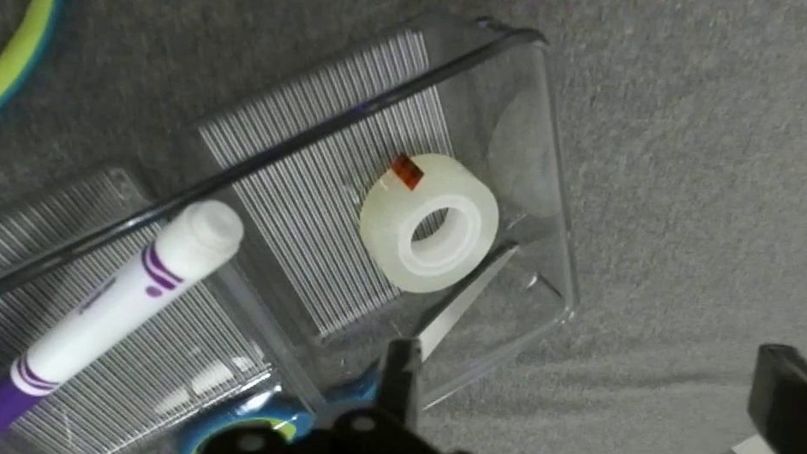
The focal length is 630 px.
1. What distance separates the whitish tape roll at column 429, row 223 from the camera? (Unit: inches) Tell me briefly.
The depth of the whitish tape roll at column 429, row 223 is 11 inches.
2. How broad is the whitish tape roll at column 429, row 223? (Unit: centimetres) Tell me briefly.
Measured across, the whitish tape roll at column 429, row 223 comes to 6 centimetres.
